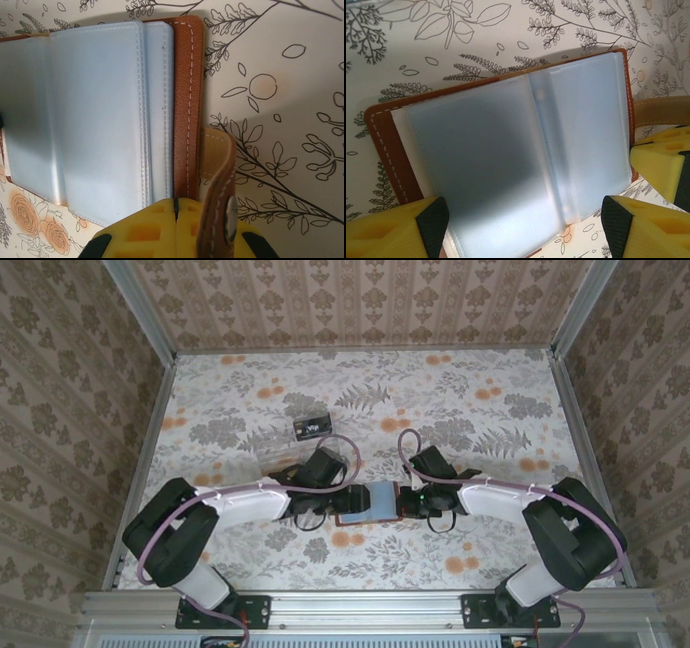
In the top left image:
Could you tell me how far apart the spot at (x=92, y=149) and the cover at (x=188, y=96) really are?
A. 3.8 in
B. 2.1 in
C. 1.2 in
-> B
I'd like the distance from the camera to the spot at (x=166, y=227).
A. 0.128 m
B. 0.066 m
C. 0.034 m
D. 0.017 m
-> B
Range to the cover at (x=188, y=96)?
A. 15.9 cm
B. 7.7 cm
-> B
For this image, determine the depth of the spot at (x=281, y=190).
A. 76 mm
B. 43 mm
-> A
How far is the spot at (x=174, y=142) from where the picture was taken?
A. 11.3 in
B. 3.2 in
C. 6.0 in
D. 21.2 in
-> B
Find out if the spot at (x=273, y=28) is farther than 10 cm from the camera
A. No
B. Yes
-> A
